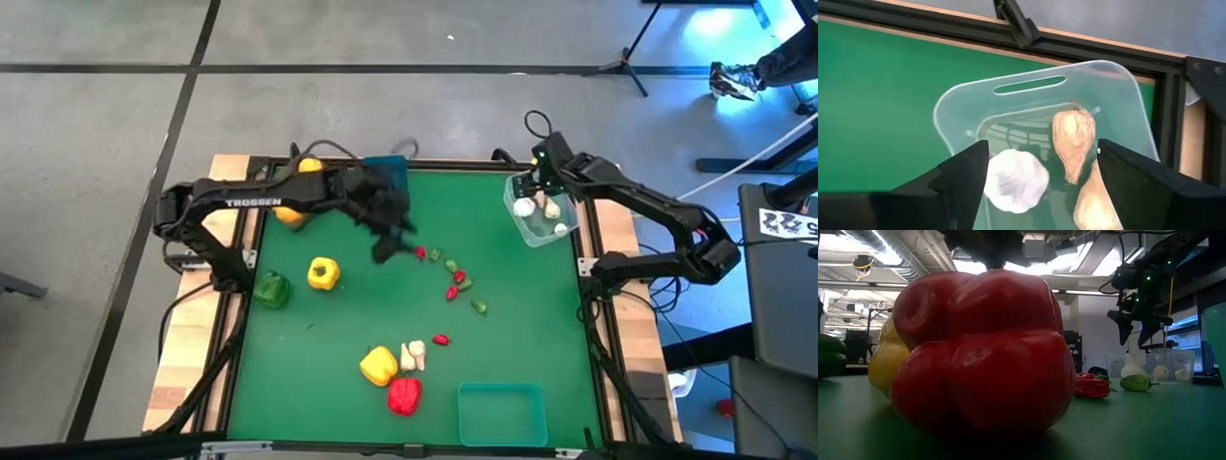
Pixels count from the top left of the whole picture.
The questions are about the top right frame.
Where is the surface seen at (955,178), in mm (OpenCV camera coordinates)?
(-21, 21, 66)

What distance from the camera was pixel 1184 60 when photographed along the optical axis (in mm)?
208

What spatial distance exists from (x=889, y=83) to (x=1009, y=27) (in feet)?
0.471

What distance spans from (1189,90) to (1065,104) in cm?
12.3

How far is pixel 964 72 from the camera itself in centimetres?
22.4

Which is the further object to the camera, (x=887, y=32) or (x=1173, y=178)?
(x=887, y=32)

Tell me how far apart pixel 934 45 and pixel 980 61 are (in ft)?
0.185

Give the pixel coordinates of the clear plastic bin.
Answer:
(1009, 101)

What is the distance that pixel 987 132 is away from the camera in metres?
0.212

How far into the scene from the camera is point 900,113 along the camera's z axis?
217 millimetres

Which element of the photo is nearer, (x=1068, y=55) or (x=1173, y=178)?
(x=1173, y=178)

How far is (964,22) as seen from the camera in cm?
22.1

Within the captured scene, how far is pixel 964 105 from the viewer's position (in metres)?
0.162

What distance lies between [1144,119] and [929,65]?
21.1 cm

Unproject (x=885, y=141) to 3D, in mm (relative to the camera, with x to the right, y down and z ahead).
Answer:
(-141, 28, 212)

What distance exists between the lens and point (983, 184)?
9.6 cm

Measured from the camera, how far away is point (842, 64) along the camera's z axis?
0.229 metres

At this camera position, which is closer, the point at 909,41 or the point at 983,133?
the point at 983,133
